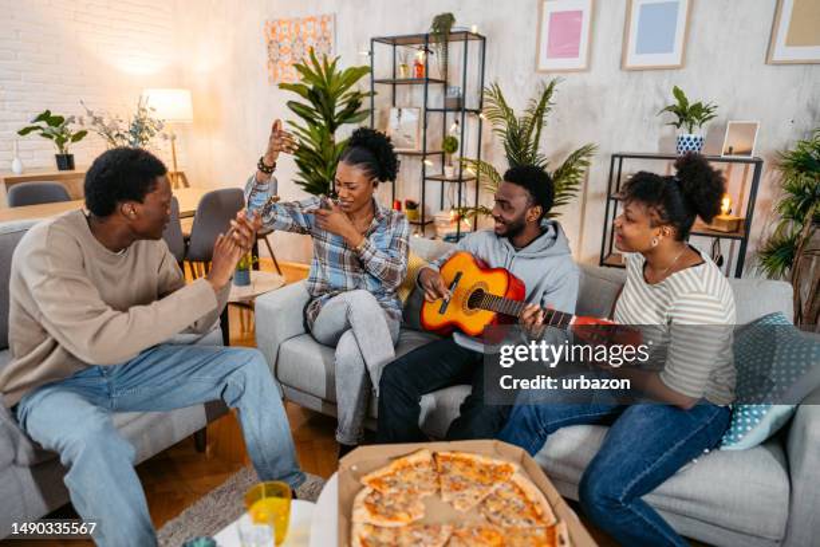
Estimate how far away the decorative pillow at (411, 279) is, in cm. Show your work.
Opposite edges: (419, 255), (399, 298)
Actual span ≈ 19.5 cm
Span in the image = sqrt((419 - 399)^2 + (298 - 255)^2) = 47 px
Focal length ≈ 530 px
Distance = focal length * actual span / span in the image = 530 * 19.5 / 47 = 219.9 cm
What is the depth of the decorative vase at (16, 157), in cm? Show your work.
Opposite edges: (17, 139), (17, 174)
Actual span ≈ 25.0 cm
Span in the image = 174 - 139 = 35 px
Distance = focal length * actual span / span in the image = 530 * 25.0 / 35 = 378.6 cm
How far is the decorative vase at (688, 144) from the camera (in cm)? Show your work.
Opposite edges: (675, 144), (704, 144)
Actual span ≈ 14.4 cm
Span in the image = 704 - 675 = 29 px
Distance = focal length * actual span / span in the image = 530 * 14.4 / 29 = 263.2 cm
